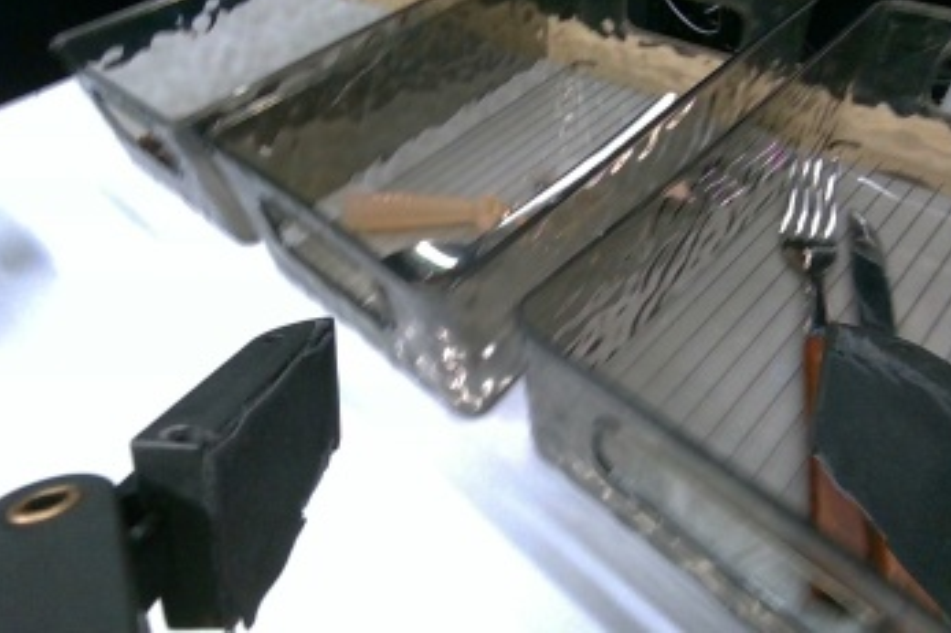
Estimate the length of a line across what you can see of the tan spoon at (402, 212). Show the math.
Real size ≈ 8.4 cm
Edge pixels: (343, 212), (505, 212)
Size in pixels = 505 - 343 = 162 px
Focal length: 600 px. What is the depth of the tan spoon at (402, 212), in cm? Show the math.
Distance from the camera = focal length × real size / size in pixels = 600 × 8.4 / 162 = 31.1 cm
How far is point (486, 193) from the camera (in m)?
0.326
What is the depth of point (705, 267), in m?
0.274
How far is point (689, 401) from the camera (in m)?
0.230
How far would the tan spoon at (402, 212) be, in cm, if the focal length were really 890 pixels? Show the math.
Distance from the camera = focal length × real size / size in pixels = 890 × 8.4 / 162 = 46.1 cm
